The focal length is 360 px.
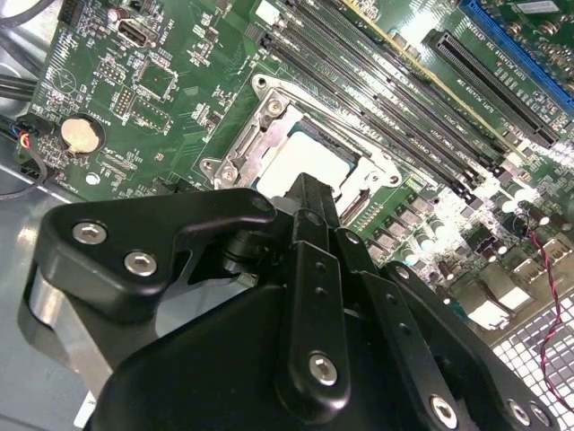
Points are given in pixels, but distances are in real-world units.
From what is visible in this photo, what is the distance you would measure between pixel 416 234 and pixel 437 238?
0.01 meters

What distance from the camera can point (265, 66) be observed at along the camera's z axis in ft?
0.60

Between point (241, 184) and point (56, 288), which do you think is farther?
point (241, 184)

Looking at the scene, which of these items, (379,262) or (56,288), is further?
(379,262)

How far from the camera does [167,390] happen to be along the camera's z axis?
55 mm

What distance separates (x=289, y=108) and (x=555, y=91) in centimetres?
13.7

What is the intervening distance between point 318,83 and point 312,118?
18 millimetres

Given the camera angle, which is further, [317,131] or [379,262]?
[379,262]

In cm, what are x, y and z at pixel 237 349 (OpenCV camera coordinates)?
(-0.9, 2.6, 6.7)

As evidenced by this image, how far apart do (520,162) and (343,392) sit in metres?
0.20

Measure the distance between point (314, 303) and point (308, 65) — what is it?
0.458 ft

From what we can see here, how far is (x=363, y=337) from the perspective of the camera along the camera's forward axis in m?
0.09

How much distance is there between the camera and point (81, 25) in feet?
0.57

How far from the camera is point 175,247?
0.08m

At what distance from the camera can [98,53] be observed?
0.18 metres

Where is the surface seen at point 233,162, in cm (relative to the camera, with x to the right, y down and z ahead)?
(-3.0, -2.9, 20.3)

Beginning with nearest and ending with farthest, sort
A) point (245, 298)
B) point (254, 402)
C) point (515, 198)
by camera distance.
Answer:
point (254, 402) < point (245, 298) < point (515, 198)

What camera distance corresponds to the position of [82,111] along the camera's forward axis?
193 millimetres

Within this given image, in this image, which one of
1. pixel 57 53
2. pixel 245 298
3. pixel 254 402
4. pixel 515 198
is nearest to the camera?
pixel 254 402

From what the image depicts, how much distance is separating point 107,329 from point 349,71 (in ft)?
0.54

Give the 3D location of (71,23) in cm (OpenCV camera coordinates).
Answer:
(-10.5, -9.3, 17.1)

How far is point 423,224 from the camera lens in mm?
228

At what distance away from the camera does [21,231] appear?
0.18 meters
